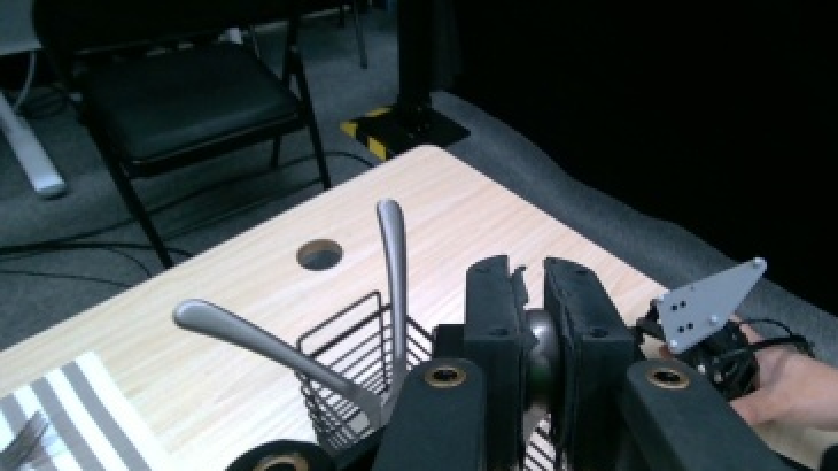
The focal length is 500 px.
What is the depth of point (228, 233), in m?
1.421
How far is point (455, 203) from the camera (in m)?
0.632
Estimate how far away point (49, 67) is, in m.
1.868
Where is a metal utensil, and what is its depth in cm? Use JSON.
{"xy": [200, 315], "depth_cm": 26.9}
